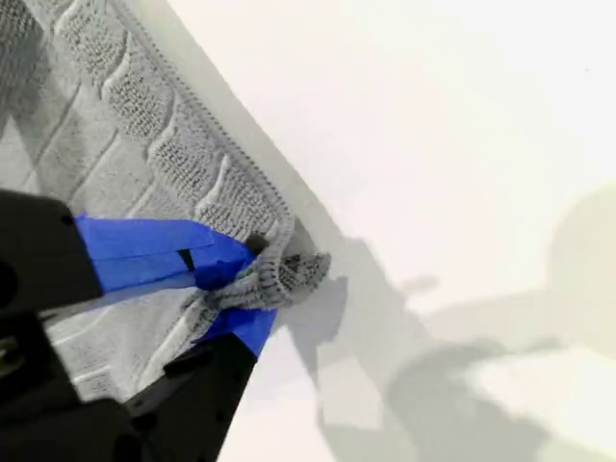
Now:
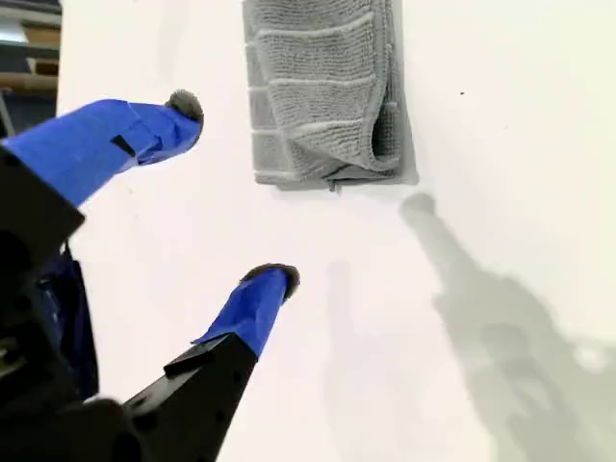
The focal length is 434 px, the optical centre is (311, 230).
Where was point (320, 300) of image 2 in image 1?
out of view
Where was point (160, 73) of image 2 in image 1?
out of view
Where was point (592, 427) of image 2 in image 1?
out of view
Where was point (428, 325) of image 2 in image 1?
out of view
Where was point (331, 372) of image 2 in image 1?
out of view
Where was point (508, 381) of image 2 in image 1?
out of view
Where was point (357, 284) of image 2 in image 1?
out of view
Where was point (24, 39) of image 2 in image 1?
out of view
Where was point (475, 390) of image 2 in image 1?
out of view
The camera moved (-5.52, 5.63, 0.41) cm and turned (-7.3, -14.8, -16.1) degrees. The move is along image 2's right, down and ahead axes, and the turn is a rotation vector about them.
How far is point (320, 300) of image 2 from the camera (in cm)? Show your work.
In image 1: out of view, so can't triangulate
Estimated depth ≈ 26.8 cm
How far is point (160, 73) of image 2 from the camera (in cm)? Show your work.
In image 1: out of view, so can't triangulate
Estimated depth ≈ 36.8 cm
